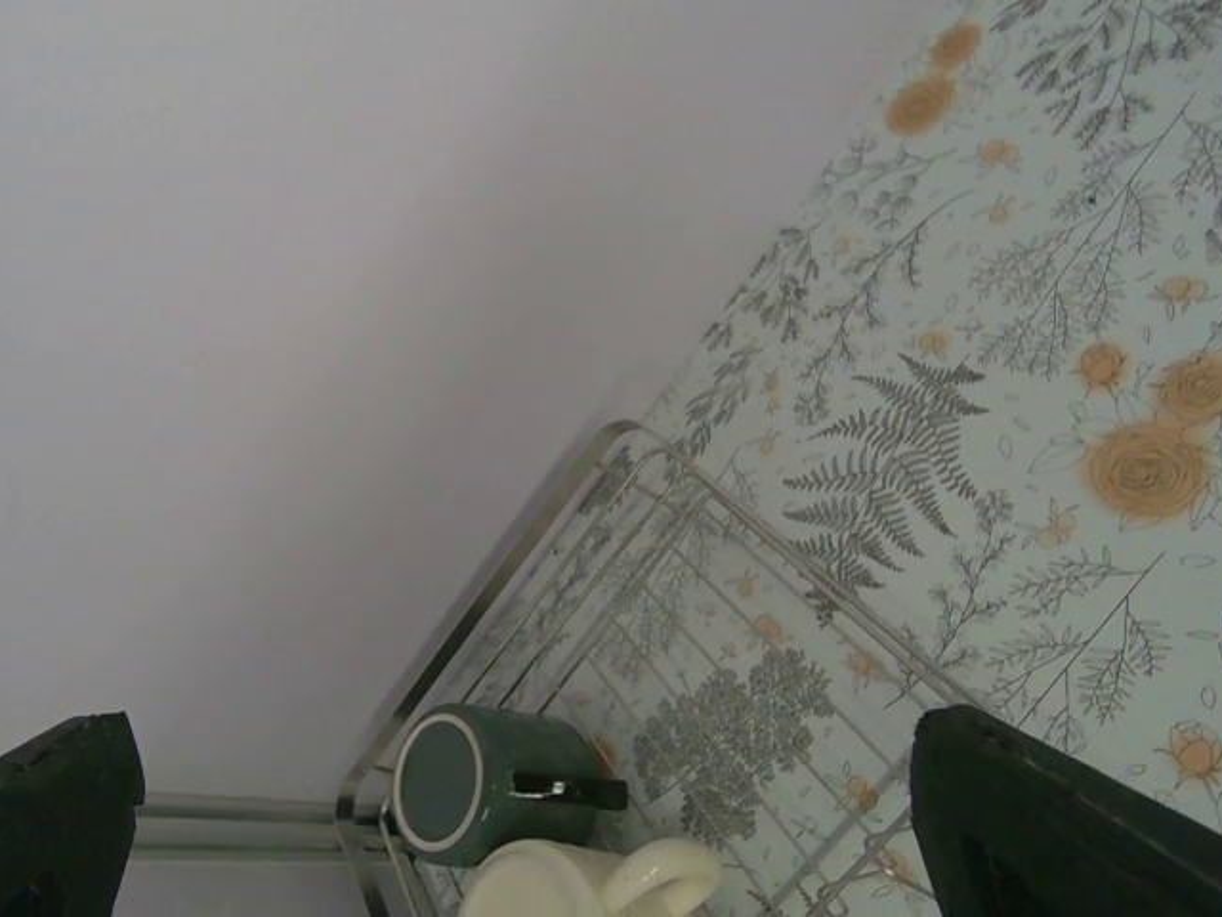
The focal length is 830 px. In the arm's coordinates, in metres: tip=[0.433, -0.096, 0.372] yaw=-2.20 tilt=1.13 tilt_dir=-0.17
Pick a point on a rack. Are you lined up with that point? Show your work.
Rack: pixel (653, 625)
Going straight down, the gripper lands at: (1162, 865)
Offset right in the image ~ -0.221 m
Offset up in the image ~ 0.146 m
Image right, in the arm's axes = (cos(yaw), sin(yaw)) = (cos(-2.20), sin(-2.20)) = (-0.589, -0.808)
Image up, in the arm's axes = (-sin(yaw), cos(yaw)) = (0.808, -0.589)
Move = offset right * image right + offset up * image up = -0.221 * (-0.589, -0.808) + 0.146 * (0.808, -0.589) = (0.248, 0.093) m
New position = tip + move = (0.433, -0.096) + (0.248, 0.093) = (0.681, -0.003) m
Distance to move = sqrt(0.248**2 + 0.093**2) = 0.265 m
Lined up (within 0.02 m)? 0.265 >= 0.02, so no
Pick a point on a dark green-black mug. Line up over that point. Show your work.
Dark green-black mug: pixel (497, 774)
Going straight down, the gripper lands at: (1162, 865)
Offset right in the image ~ -0.256 m
Offset up in the image ~ 0.050 m
Image right, in the arm's axes = (cos(yaw), sin(yaw)) = (cos(-2.20), sin(-2.20)) = (-0.589, -0.808)
Image up, in the arm's axes = (-sin(yaw), cos(yaw)) = (0.808, -0.589)
Move = offset right * image right + offset up * image up = -0.256 * (-0.589, -0.808) + 0.050 * (0.808, -0.589) = (0.191, 0.177) m
New position = tip + move = (0.433, -0.096) + (0.191, 0.177) = (0.624, 0.081) m
Distance to move = sqrt(0.191**2 + 0.177**2) = 0.260 m
Already lined up (within 0.02 m)? 0.260 >= 0.02, so no
